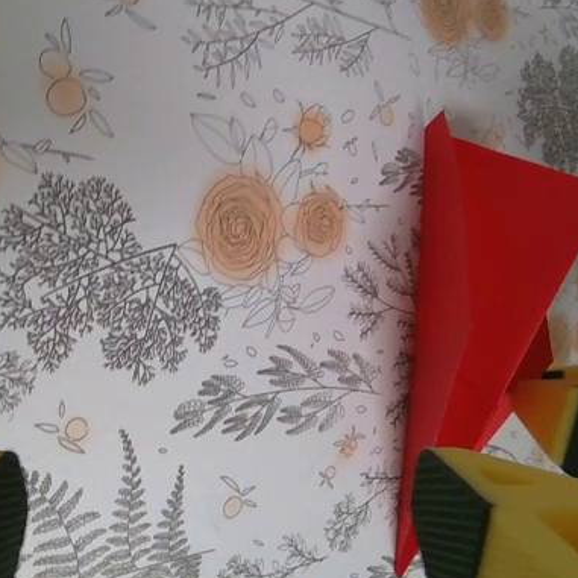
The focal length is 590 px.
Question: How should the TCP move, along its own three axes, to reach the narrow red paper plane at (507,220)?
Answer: Right by 126 millimetres; down by 22 millimetres; forward by 164 millimetres.

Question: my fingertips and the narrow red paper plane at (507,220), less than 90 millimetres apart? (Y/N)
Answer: N.

